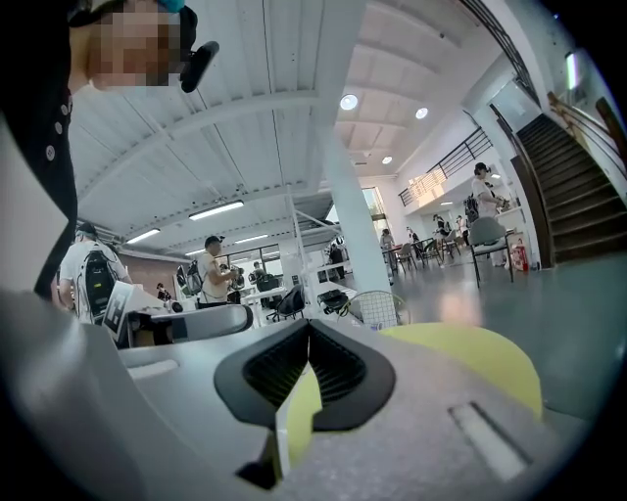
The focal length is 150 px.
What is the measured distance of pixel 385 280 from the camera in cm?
121.3

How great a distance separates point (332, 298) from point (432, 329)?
1.12 m

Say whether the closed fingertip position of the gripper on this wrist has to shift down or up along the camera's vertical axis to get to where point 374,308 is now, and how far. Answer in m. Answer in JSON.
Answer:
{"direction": "down", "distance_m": 0.514}

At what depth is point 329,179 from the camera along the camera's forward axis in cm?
147.4

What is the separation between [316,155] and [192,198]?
8.457 ft

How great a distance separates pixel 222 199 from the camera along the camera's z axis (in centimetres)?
276.3

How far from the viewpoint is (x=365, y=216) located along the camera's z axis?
1.30m

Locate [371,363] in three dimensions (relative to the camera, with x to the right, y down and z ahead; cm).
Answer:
(3.2, 6.2, 6.3)

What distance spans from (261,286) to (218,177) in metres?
2.49

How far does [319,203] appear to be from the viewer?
1.93 metres

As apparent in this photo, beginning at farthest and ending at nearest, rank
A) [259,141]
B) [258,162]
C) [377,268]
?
1. [258,162]
2. [259,141]
3. [377,268]

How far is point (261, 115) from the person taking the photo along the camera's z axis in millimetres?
1384

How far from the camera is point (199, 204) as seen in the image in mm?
2776

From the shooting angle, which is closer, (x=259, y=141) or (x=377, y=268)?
(x=377, y=268)

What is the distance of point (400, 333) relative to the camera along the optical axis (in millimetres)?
487

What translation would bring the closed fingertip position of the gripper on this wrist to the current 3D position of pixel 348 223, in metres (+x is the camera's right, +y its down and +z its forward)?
(0.358, -0.274, 1.234)

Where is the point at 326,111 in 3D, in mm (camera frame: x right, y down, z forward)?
(181, -1517, 1291)

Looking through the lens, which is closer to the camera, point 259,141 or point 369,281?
point 369,281

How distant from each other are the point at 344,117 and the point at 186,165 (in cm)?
546.2

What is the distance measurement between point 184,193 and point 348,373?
3439mm

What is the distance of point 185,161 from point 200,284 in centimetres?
179.0

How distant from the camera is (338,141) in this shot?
4.661 feet

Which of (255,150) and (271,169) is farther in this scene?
(271,169)

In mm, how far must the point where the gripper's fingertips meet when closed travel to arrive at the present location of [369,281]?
1275

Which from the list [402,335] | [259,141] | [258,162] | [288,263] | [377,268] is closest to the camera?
[402,335]

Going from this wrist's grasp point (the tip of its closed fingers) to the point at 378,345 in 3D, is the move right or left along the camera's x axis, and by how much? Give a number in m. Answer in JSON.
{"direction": "right", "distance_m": 0.047}

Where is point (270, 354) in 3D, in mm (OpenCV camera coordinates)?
(-22, 61, 71)
